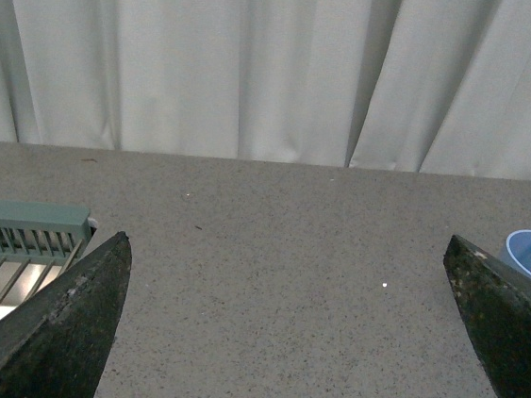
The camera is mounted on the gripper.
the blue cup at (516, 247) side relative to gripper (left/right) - Right.
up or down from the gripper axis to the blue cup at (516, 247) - Down.
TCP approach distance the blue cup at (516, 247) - 22 cm.
